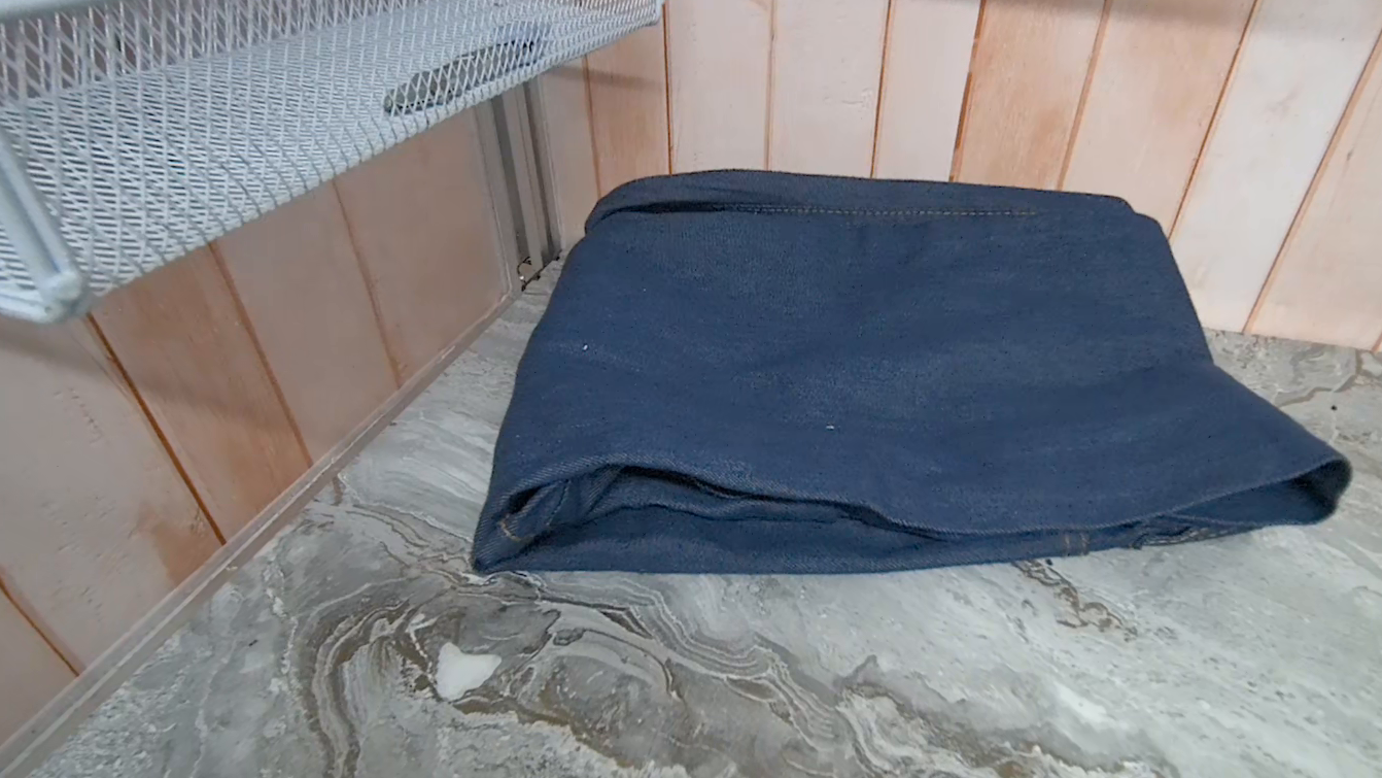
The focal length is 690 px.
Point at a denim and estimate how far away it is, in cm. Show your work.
Pixel: (833, 372)
Edges: (518, 372), (1223, 372)
Size in pixels = 1223 - 518 = 705 px
Real size ≈ 30.0 cm
Depth = focal length × real size / size in pixels = 690 × 30.0 / 705 = 29.4 cm
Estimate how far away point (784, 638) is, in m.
0.239
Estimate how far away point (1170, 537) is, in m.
0.280
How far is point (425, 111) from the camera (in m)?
0.224
